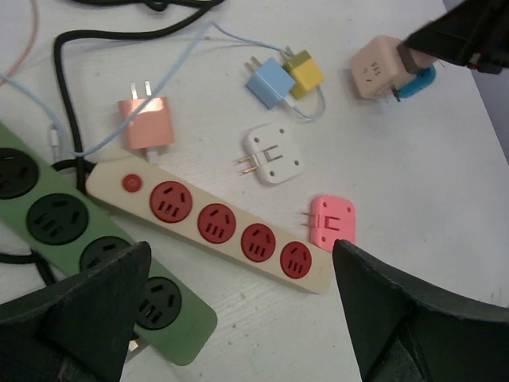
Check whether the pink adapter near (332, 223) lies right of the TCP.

Yes.

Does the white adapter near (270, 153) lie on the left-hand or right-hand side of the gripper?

Right.

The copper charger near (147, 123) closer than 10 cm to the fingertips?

No.

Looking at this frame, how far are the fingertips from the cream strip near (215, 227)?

5.3 in.

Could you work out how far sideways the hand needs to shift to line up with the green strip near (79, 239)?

Left: 4.6 in.

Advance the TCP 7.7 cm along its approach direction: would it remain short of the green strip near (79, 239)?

No.

